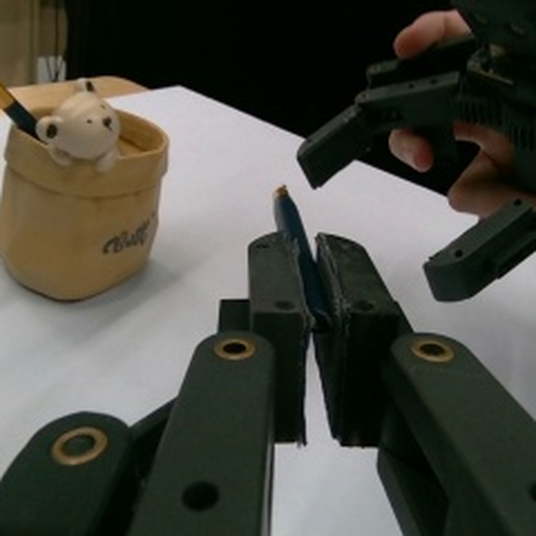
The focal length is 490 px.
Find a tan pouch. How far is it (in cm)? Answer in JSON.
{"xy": [79, 215], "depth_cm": 22.0}
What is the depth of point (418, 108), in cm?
22.4
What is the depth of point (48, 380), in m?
0.204
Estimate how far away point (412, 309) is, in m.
0.324
